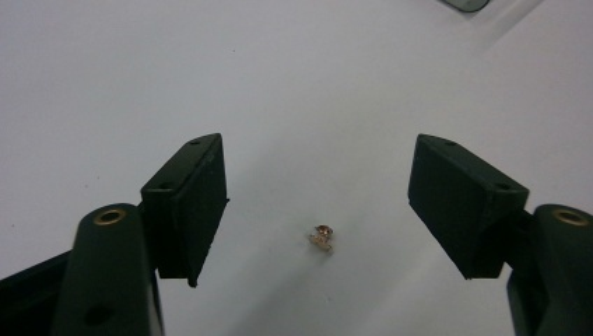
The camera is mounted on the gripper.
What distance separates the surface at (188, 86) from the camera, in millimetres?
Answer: 217mm
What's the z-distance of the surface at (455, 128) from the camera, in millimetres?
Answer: 191mm
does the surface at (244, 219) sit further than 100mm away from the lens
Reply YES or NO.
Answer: YES
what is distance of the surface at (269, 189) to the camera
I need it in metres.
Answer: 0.179m
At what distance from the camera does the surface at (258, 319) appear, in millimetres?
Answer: 150mm
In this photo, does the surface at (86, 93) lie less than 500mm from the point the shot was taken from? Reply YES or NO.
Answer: YES
